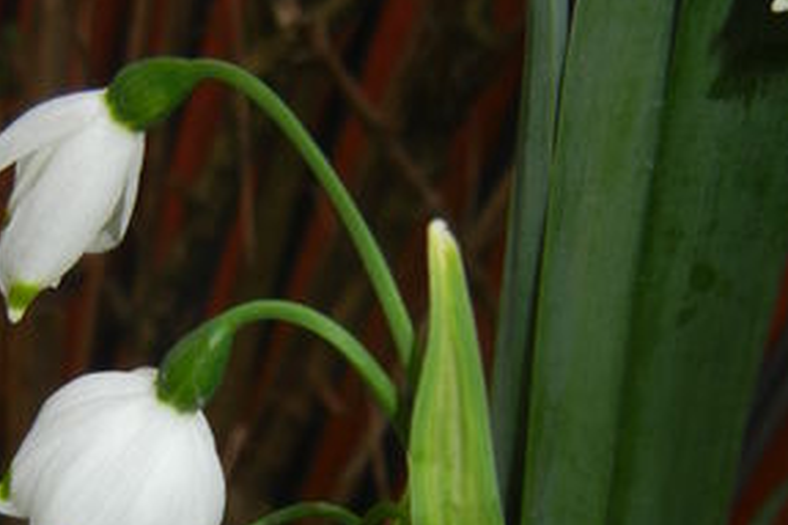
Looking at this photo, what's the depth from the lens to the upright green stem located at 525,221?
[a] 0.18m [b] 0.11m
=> a
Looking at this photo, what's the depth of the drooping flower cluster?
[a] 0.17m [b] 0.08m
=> a
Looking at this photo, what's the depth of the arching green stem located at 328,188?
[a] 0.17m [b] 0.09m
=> a
